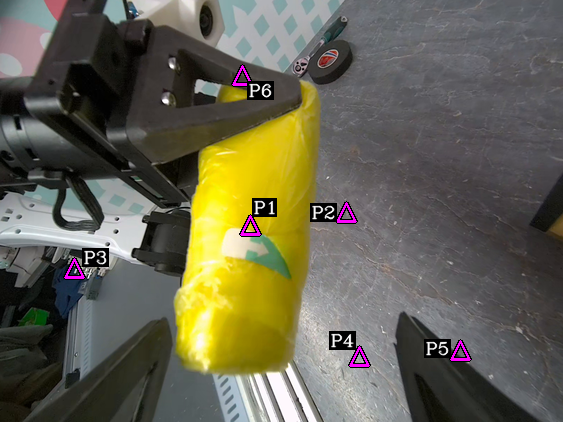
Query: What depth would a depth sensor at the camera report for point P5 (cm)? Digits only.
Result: 23.9
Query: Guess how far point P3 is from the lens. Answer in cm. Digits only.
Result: 70.5
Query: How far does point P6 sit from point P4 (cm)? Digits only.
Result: 29.8
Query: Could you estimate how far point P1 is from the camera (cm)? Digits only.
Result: 10.1
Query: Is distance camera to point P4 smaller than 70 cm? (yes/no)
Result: yes
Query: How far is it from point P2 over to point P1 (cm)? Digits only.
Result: 27.7
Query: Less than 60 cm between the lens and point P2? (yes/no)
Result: yes
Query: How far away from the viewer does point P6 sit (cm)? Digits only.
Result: 12.4
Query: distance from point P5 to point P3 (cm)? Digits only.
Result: 92.2
